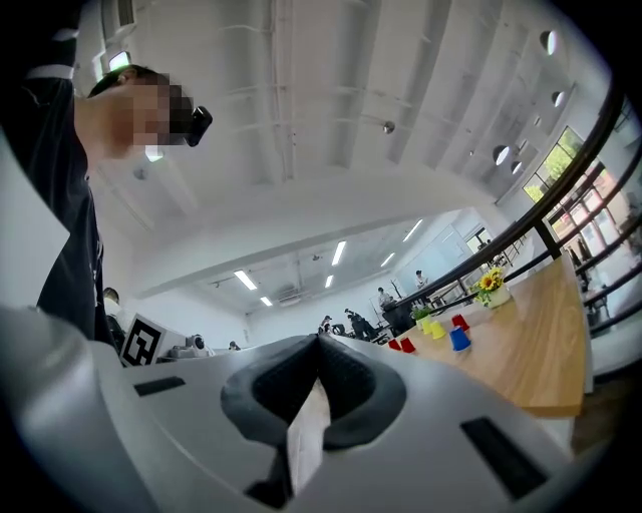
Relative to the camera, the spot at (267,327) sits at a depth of 5.7 meters.
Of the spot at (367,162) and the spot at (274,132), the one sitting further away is the spot at (367,162).
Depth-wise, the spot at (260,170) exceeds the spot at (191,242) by 0.4 meters.
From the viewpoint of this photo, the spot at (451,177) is 3.5 meters away.
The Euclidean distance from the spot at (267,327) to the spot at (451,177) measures 8.4 meters.
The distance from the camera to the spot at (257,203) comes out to 2.1 meters.
